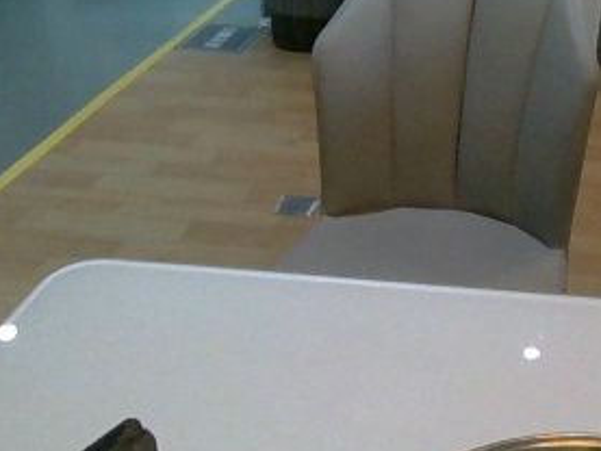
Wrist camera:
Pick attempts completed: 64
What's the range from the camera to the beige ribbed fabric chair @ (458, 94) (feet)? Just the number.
5.0
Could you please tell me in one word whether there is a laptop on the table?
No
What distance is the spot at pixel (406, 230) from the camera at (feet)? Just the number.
5.1
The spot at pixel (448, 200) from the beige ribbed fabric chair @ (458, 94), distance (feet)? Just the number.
0.7
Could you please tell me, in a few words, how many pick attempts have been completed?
64 pick attempts
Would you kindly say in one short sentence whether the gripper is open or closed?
I can't tell, as too little of the gripper is clearly in view.
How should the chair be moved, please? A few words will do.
Hold the backrest and slide gently.
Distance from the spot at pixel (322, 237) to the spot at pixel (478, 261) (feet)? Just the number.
0.9
